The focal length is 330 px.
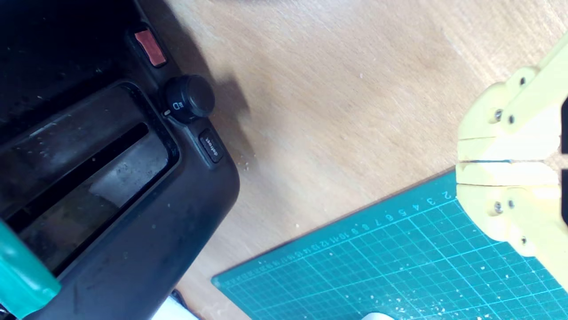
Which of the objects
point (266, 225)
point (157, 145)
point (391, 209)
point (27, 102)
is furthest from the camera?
point (266, 225)

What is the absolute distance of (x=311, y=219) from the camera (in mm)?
361

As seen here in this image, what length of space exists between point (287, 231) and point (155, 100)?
21.8cm

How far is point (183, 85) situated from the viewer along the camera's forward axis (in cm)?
23.9

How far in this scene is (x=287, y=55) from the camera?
0.262 metres

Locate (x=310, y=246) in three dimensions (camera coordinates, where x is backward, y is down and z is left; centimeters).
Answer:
(-38.5, 9.2, -4.2)

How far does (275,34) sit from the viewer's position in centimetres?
25.6

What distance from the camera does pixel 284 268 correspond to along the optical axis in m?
0.430

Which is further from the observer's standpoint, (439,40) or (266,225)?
(266,225)

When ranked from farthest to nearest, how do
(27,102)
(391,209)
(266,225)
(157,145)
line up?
(266,225) → (391,209) → (157,145) → (27,102)

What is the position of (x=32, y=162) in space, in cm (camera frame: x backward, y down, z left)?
(-16.7, -0.3, 12.3)

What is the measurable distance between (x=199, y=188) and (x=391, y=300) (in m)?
0.266

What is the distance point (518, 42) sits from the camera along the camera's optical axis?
19.9 cm

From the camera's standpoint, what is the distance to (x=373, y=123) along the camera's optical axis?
26.7cm

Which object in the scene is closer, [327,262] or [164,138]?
[164,138]

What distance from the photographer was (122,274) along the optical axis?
0.194 meters

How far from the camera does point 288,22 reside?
9.73 inches

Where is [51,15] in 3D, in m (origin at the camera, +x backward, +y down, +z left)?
(-0.185, -0.086, 0.126)

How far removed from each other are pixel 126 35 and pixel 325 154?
0.601 ft

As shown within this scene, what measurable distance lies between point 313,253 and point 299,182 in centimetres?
10.3

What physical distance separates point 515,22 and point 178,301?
0.610 m

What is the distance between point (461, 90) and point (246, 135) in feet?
0.612

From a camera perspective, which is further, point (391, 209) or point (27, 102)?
point (391, 209)
